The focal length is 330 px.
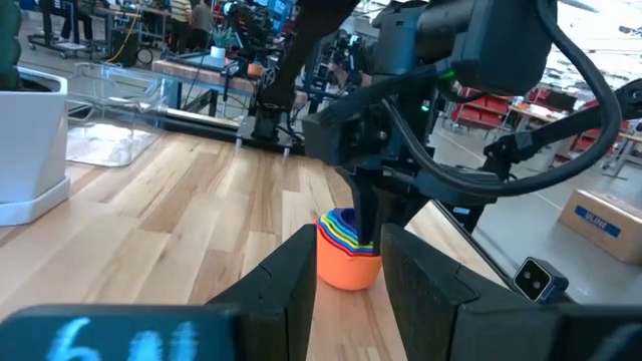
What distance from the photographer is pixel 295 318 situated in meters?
0.066

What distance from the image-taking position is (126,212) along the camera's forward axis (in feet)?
1.314

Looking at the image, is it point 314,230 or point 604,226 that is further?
point 604,226

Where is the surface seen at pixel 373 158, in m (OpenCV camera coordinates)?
(0.040, -0.019, 0.257)

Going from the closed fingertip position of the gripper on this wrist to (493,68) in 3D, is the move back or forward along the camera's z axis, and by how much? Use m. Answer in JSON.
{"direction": "forward", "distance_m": 0.073}

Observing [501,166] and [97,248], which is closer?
[97,248]

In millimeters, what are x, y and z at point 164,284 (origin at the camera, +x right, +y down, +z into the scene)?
(-152, 97, 309)

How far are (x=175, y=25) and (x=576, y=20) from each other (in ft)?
15.758

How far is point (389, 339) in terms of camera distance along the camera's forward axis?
31.3 cm

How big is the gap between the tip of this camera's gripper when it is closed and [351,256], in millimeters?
235

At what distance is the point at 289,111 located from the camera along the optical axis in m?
0.723

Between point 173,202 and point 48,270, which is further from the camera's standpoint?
point 173,202

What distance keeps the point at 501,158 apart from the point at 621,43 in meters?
4.561

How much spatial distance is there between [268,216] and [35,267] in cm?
25.8

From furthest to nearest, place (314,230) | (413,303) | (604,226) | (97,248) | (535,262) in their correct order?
(604,226), (535,262), (97,248), (314,230), (413,303)

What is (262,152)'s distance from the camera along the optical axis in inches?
28.07

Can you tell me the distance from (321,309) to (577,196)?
399.2 centimetres

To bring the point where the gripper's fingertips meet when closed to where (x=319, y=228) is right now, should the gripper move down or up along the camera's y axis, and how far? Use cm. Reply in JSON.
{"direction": "down", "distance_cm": 3.1}

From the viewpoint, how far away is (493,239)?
8.915 feet

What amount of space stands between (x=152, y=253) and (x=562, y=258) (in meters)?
3.278

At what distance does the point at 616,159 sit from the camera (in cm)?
414.7

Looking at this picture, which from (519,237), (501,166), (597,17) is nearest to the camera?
(501,166)

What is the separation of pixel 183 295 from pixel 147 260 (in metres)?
0.063

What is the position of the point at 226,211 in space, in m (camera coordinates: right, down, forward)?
(-0.137, 0.039, 0.459)

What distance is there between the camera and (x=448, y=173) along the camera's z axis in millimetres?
206

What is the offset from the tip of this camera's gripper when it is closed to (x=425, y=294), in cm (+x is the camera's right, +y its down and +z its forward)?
(1.2, 0.5, -3.8)

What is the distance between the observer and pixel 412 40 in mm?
240
